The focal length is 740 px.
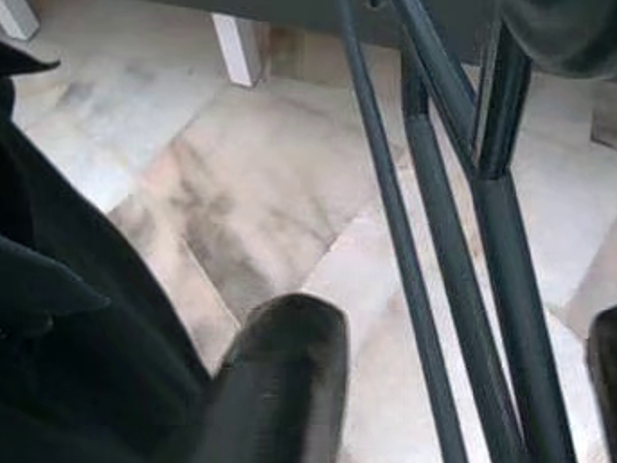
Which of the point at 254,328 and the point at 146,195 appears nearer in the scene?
the point at 254,328

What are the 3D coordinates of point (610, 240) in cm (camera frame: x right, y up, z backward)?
(38.8, -1.0, -88.7)

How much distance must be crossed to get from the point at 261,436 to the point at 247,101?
1039mm

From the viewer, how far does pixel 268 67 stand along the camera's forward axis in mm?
1112

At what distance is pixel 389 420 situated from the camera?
0.808 m

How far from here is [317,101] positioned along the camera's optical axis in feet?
3.511

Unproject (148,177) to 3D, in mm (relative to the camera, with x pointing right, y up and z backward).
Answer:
(-211, 71, -1032)

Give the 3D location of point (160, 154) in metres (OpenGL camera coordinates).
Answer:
(-0.198, 0.105, -1.050)

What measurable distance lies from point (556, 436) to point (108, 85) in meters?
1.123

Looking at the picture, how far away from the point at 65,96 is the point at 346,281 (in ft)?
1.700

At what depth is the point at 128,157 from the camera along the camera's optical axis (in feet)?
3.460

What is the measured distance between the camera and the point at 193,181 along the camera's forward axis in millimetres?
1019

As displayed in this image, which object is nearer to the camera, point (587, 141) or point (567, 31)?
point (567, 31)

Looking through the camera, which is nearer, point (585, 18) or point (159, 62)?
point (585, 18)

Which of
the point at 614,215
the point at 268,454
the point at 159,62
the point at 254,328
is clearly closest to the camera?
the point at 268,454

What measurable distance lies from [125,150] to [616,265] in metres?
0.681

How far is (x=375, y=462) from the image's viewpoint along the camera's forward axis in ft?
2.578

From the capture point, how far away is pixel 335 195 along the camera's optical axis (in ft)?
3.215

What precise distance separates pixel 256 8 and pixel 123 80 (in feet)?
1.119

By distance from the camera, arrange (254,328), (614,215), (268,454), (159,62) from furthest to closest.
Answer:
(159,62) > (614,215) > (254,328) > (268,454)

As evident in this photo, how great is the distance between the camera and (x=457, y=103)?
10.4cm

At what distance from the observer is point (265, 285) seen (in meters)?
0.923
